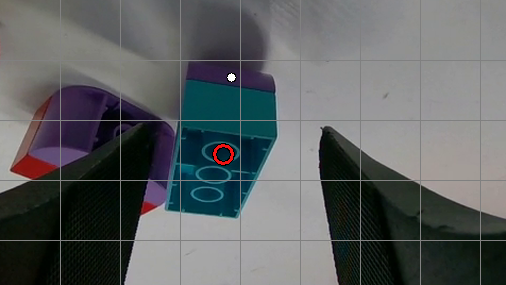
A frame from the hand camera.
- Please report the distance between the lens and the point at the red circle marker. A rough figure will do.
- 0.15 m
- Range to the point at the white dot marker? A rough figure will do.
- 0.15 m
